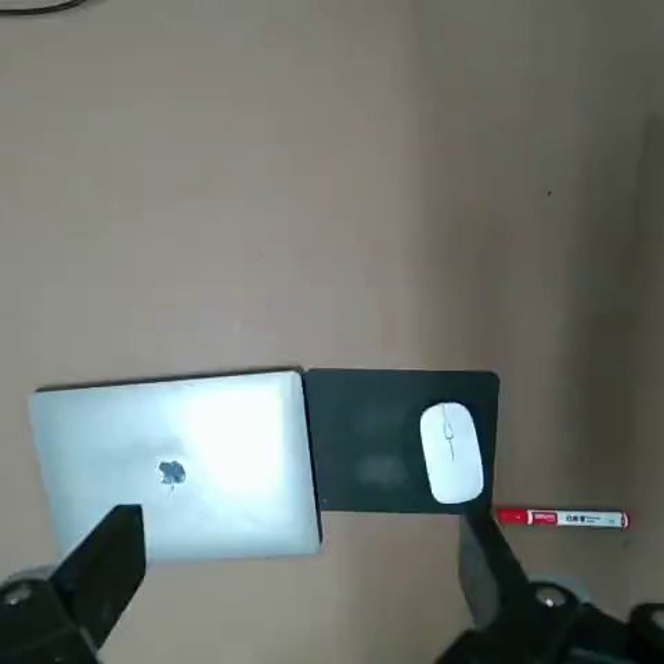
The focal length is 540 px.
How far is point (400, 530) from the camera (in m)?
0.606
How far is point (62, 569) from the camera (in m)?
0.108
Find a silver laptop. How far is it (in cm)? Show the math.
Location: (210, 453)
Edges: (45, 483), (308, 461)
Span in the image = sqrt((308 - 45)**2 + (483 - 461)**2) = 264 px
Real span ~ 30.3 cm
Depth = focal length * real span / span in the image = 540 * 30.3 / 264 = 62.0 cm
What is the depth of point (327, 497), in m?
0.602
